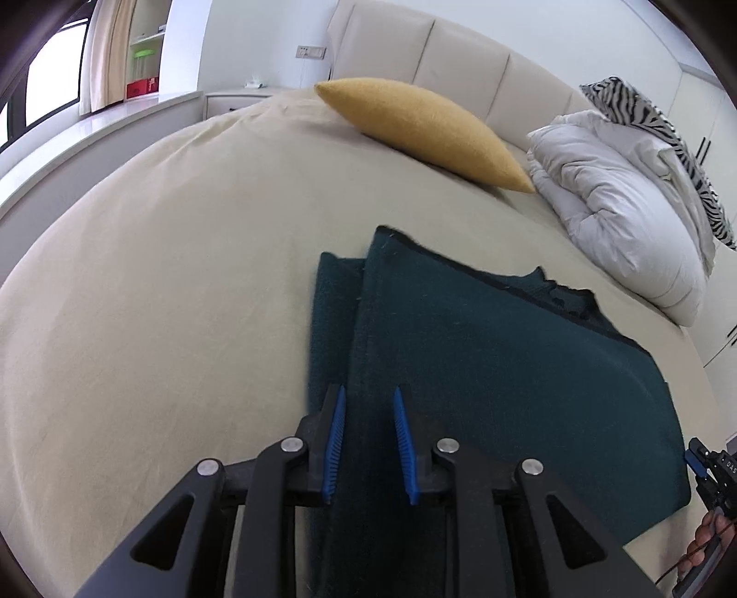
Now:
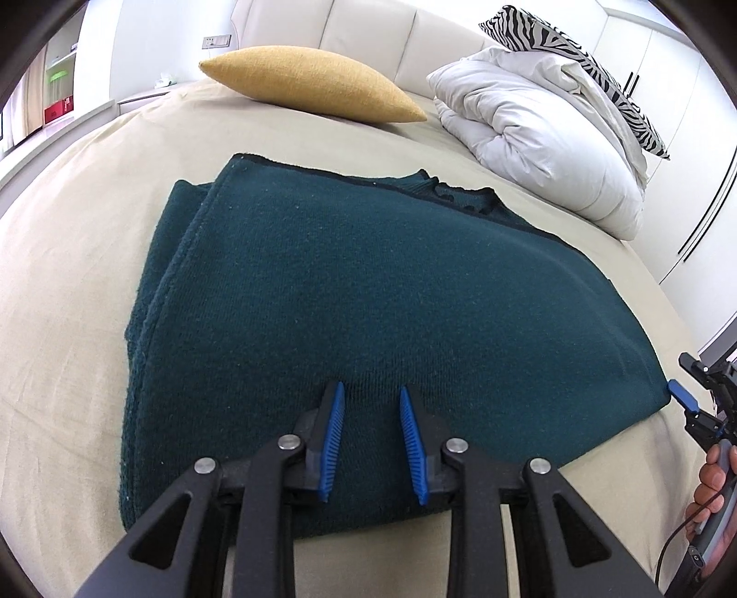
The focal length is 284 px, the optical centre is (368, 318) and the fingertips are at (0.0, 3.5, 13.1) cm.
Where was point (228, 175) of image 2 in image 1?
[381, 258]
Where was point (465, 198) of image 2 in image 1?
[569, 300]
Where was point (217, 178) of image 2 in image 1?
[368, 256]
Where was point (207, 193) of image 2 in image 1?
[364, 276]
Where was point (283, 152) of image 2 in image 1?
[412, 217]
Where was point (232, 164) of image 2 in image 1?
[381, 243]
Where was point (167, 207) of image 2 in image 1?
[320, 282]
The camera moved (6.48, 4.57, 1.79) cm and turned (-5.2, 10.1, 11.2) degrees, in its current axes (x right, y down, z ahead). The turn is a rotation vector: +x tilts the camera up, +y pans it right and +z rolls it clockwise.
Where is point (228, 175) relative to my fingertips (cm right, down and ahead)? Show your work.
In image 1: (381, 258)
Lens distortion: too large to triangulate
Estimated depth ≈ 17.5 cm
Right of the camera ≈ -10.6 cm
Down from the camera ≈ -10.8 cm
Offset = (right, down, depth) − fingertips = (-10.6, -10.8, 17.5) − (0.0, 3.5, 13.1) = (-10.6, -14.3, 4.4) cm
Between the fingers? no
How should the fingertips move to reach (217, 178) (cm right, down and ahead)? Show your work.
In image 1: (368, 256)
Lens distortion: too large to triangulate
Estimated depth ≈ 17.0 cm
Right of the camera ≈ -11.3 cm
Down from the camera ≈ -10.4 cm
Offset = (right, down, depth) − fingertips = (-11.3, -10.4, 17.0) − (0.0, 3.5, 13.1) = (-11.3, -13.9, 3.9) cm
Between the fingers? no
